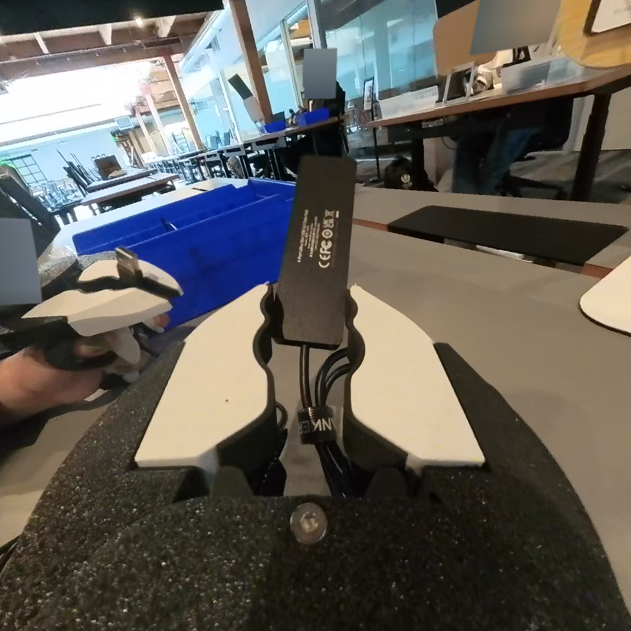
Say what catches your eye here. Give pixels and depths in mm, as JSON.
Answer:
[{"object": "slim black USB hub", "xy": [319, 249], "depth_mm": 146}, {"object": "blue bin", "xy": [197, 241], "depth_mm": 313}, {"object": "plug", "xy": [128, 262], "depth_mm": 171}, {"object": "black strip", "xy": [508, 233], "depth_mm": 365}]

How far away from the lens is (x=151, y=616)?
0.039 metres

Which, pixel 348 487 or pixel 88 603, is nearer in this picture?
pixel 88 603

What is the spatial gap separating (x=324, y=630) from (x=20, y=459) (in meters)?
0.305

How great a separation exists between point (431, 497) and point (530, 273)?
300 mm

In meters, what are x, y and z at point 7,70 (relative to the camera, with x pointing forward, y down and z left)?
(4.717, -3.938, 4.944)

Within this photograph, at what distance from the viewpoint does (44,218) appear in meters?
2.183

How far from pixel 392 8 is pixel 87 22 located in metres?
3.728

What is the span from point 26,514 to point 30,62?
7.722 m

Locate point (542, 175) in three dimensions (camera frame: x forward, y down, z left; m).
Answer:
(2.665, -1.214, -1.948)

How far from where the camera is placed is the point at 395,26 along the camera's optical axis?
12.727 ft

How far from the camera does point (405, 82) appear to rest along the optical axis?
410.3cm

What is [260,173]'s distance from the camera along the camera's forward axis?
4669 mm

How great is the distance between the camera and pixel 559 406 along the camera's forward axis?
17.7cm

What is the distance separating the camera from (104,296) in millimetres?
180

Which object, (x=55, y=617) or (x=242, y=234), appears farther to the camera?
(x=242, y=234)

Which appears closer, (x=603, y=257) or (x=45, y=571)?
(x=45, y=571)

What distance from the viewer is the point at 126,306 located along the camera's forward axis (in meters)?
0.175
